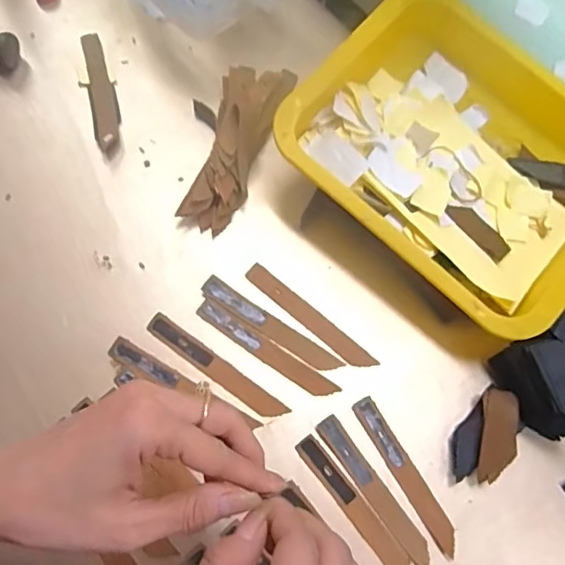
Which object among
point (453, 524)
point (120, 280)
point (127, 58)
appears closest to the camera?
point (453, 524)

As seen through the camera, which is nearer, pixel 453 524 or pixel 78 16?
pixel 453 524

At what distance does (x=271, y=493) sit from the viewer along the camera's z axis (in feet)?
0.84

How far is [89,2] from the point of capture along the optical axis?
0.52m

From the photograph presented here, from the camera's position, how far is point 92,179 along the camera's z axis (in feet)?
1.52

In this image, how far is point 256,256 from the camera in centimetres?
44.8

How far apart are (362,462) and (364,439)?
1.7cm

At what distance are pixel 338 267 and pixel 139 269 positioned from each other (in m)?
0.16

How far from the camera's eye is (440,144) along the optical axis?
44.4 centimetres

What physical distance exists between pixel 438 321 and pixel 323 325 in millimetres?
95

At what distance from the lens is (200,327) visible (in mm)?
422

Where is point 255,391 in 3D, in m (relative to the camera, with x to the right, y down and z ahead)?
(-0.021, 0.084, 0.409)

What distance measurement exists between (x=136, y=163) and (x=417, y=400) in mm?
305

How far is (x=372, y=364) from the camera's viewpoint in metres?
0.42

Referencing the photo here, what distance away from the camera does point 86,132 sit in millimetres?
474

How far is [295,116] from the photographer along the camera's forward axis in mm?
416

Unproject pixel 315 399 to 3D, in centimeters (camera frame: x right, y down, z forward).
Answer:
(2.5, 9.0, 40.8)

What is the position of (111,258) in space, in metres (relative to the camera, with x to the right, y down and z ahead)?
(-0.138, -0.018, 0.439)

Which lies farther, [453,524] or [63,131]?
[63,131]

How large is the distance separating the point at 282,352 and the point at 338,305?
61mm

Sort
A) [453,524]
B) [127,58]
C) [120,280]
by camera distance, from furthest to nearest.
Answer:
[127,58] > [120,280] > [453,524]

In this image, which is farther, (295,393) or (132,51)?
(132,51)

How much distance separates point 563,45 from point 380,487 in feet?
1.39
